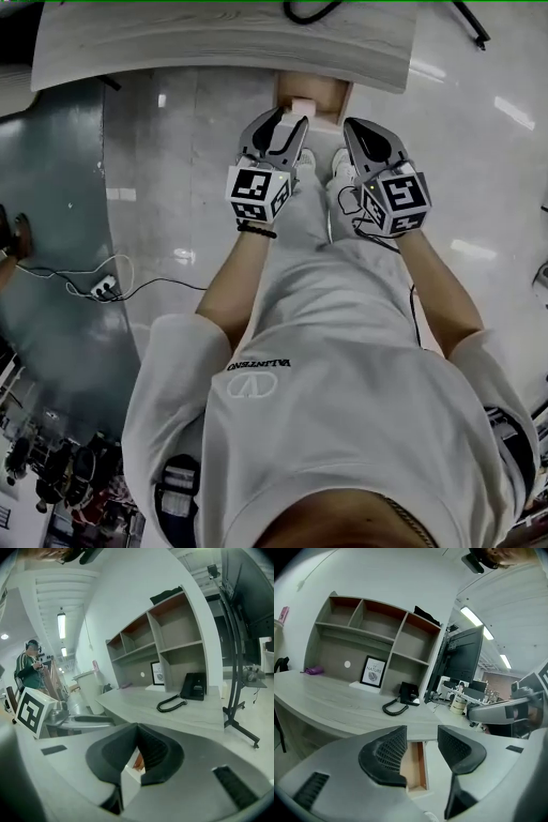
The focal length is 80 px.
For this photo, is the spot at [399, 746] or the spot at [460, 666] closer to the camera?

spot at [399, 746]

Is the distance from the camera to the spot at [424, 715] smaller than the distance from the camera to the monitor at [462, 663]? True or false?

True.

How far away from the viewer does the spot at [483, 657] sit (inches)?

103.5

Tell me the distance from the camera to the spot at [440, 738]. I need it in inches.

3.5

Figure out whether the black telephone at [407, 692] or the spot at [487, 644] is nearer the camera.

black telephone at [407, 692]

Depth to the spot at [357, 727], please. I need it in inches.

7.8

